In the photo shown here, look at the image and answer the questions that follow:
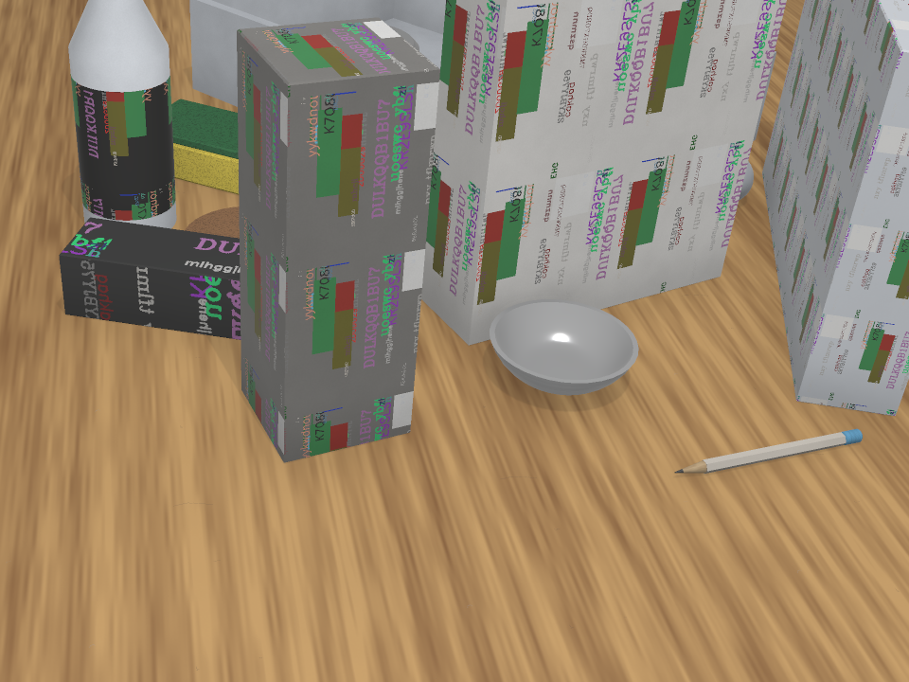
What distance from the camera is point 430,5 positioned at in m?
1.132

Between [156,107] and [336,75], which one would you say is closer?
[336,75]

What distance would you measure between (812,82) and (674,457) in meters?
0.297

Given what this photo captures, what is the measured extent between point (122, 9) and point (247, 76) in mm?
208

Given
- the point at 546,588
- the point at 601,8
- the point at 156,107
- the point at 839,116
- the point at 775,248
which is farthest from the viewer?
the point at 775,248

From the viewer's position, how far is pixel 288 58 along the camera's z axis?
0.527 meters

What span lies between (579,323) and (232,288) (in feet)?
0.661

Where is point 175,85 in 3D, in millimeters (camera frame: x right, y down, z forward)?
(-226, -207, 995)

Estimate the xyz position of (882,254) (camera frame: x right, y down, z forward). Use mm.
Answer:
(224, -45, 642)

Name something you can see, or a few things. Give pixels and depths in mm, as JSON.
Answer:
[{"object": "pencil", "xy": [774, 452], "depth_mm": 647}]

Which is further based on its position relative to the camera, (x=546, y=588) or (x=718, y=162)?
(x=718, y=162)

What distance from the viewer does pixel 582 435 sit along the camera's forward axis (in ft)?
2.152

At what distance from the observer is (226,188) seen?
847 millimetres

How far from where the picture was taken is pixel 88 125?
0.744 meters

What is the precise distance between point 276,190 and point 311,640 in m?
0.196

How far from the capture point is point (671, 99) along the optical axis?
70.0 centimetres

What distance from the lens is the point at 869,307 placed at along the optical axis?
65.9 cm

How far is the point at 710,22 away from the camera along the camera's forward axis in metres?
0.684
